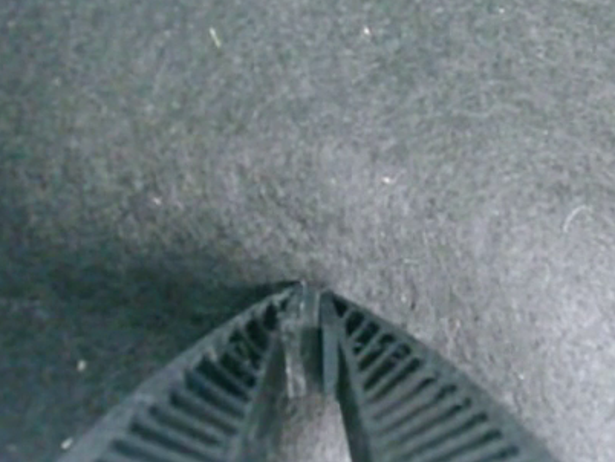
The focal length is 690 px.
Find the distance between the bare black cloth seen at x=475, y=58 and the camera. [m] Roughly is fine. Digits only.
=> 0.14
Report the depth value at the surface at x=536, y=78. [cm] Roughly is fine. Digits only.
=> 14
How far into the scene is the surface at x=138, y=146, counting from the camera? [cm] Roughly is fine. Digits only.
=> 14
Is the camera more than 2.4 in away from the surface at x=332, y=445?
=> Yes.
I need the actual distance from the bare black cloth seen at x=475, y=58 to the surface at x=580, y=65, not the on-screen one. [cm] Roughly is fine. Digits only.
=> 2
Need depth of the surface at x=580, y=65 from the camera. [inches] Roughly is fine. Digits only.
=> 6
